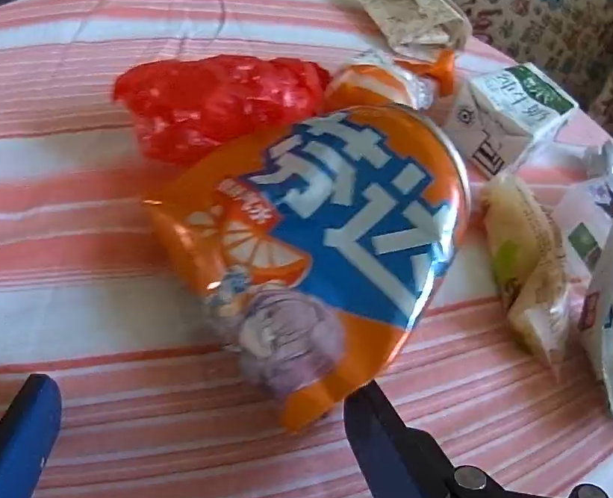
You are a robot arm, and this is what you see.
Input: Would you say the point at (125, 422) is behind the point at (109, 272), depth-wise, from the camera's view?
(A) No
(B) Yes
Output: A
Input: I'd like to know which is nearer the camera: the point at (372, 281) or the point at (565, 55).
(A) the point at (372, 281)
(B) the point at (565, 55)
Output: A
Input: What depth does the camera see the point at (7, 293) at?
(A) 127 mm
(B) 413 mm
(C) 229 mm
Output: A
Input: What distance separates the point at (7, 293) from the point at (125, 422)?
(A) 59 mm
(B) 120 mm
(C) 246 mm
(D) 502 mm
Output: A
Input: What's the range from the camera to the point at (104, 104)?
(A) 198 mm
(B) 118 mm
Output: A
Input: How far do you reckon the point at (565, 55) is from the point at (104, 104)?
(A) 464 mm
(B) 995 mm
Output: B
